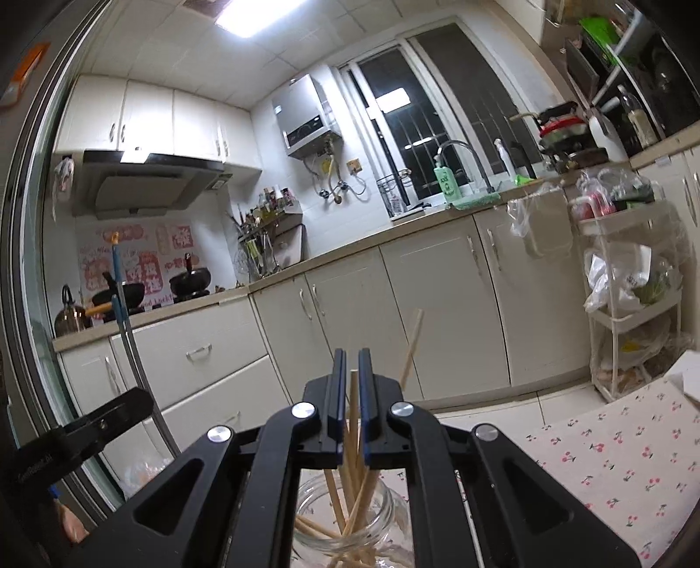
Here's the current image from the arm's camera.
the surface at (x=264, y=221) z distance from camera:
1.7 m
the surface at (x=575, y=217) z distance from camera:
0.6 m
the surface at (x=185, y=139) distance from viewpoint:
1.2 m
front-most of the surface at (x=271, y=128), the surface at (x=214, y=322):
the surface at (x=214, y=322)
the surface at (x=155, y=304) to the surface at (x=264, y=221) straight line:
0.9 m
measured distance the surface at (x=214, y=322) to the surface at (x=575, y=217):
1.5 m
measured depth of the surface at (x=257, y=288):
1.3 m
